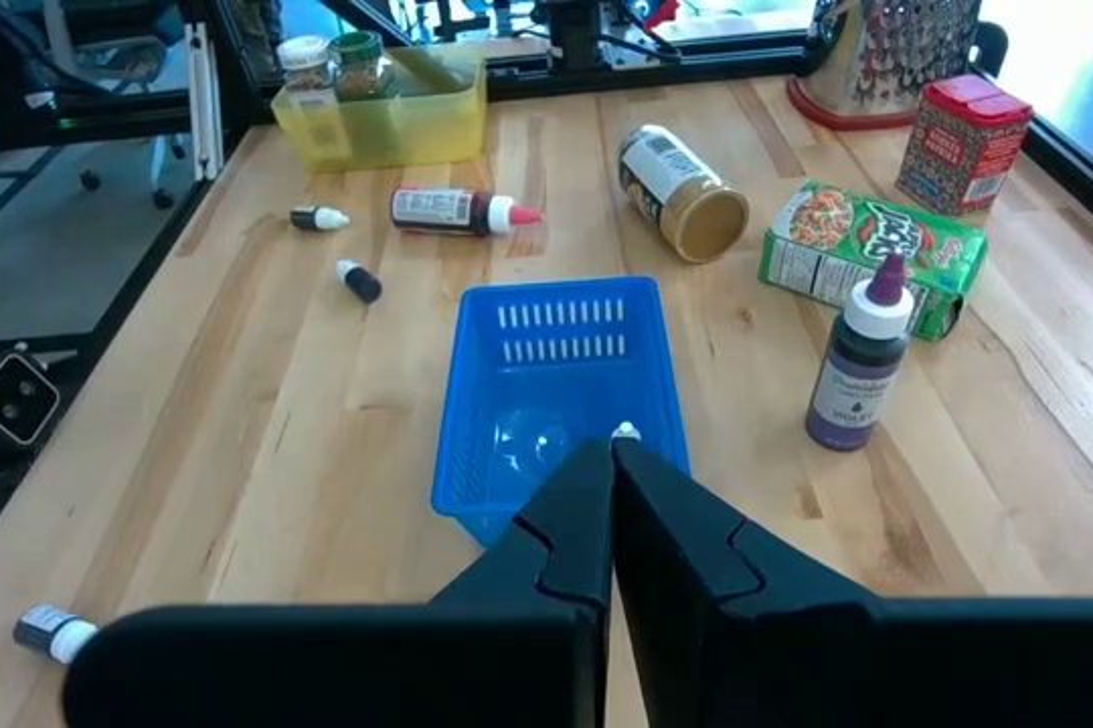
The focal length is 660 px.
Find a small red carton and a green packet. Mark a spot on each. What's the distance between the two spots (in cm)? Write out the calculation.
Small red carton: at (970, 124), depth ~ 44.8 cm
Green packet: at (838, 229), depth ~ 42.4 cm
Difference in the image plane ~ 12.8 cm
Depth difference = 44.8 - 42.4 = 2.4 cm
Distance = sqrt(difference in the image plane**2 + depth difference**2) = sqrt(12.8**2 + 2.4**2) = 13.0 cm
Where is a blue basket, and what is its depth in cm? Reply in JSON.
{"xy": [559, 360], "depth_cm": 41.2}
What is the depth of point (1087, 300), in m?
0.419
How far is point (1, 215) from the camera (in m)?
2.375
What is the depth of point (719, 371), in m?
0.403
